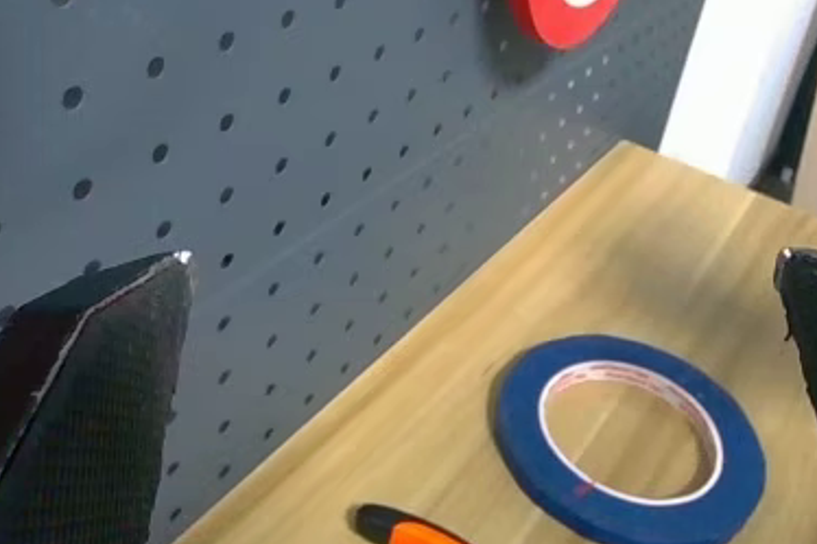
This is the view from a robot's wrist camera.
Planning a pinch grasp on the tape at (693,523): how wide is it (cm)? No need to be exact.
11 centimeters
